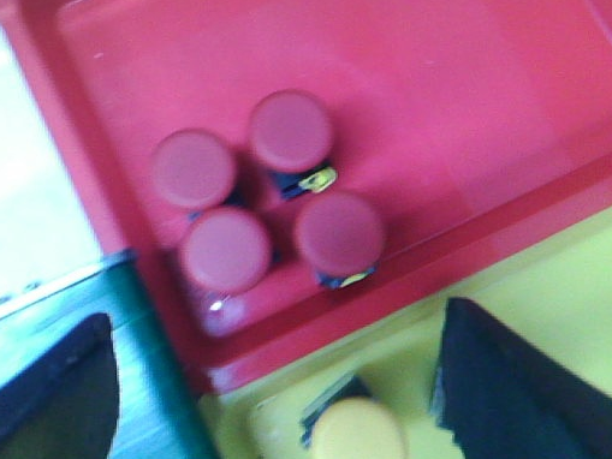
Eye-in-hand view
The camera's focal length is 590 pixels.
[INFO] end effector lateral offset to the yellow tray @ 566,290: Right: 15cm.
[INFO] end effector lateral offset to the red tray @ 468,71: Right: 11cm.
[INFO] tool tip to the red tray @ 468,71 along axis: 24cm.
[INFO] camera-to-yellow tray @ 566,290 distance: 32cm.
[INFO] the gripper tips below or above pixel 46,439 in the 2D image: Above.
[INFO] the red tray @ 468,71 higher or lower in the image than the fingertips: Higher.
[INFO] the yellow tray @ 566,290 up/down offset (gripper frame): Down: 9cm.
